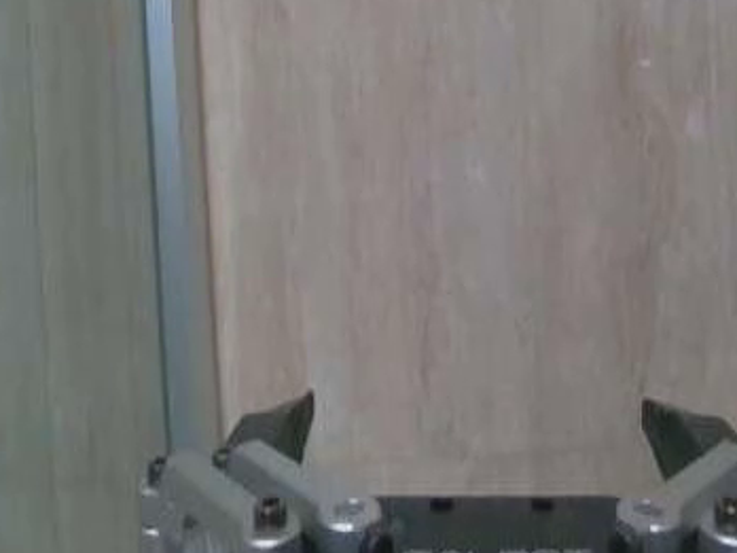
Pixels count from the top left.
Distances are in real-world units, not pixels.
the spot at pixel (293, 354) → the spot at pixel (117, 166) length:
18.4 cm
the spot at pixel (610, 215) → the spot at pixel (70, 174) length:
44.6 cm
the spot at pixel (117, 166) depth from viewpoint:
57.3 cm
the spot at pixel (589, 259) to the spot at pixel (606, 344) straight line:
5.4 cm
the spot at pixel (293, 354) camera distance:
60.9 cm
